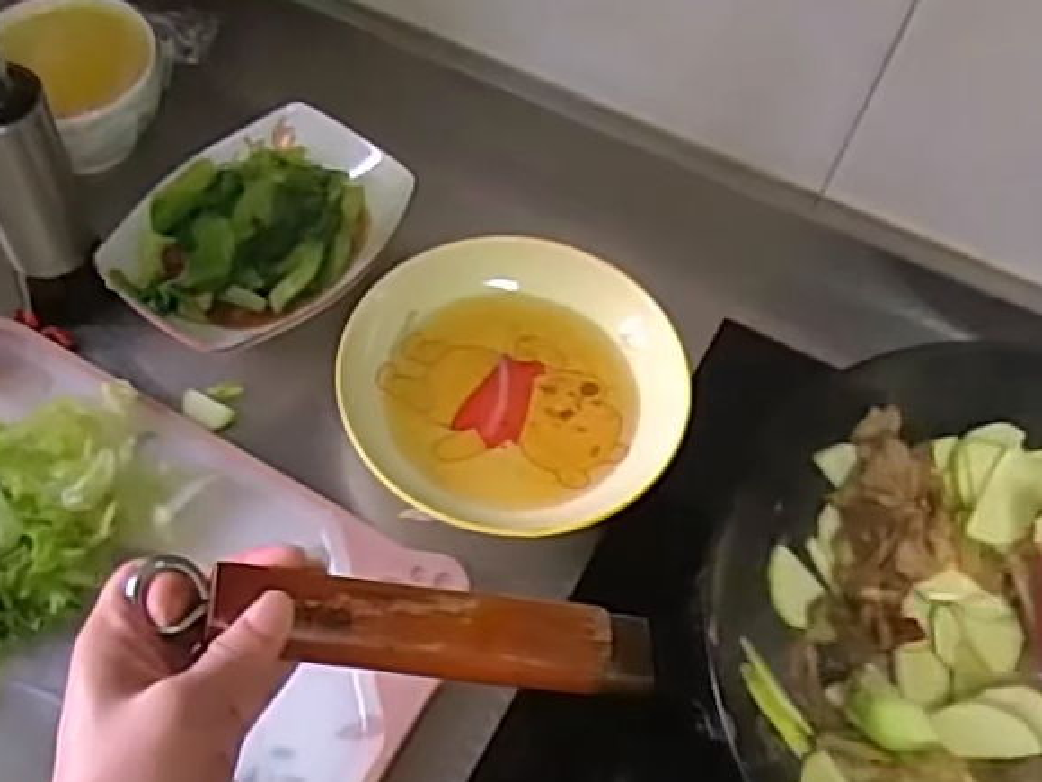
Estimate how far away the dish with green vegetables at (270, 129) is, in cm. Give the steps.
Endpoints: (357, 132), (161, 330)
Actual span ≈ 17.5 cm
Span in pixels = √((357 − 161)² + (330 − 132)²) = 279 px
Focal length ≈ 1060 px
Depth = focal length × actual span / span in pixels = 1060 × 17.5 / 279 = 66.5 cm
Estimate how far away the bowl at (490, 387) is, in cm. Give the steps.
Endpoints: (335, 387), (691, 387)
Actual span ≈ 21.1 cm
Span in pixels = 691 − 335 = 356 px
Depth = focal length × actual span / span in pixels = 1060 × 21.1 / 356 = 62.8 cm
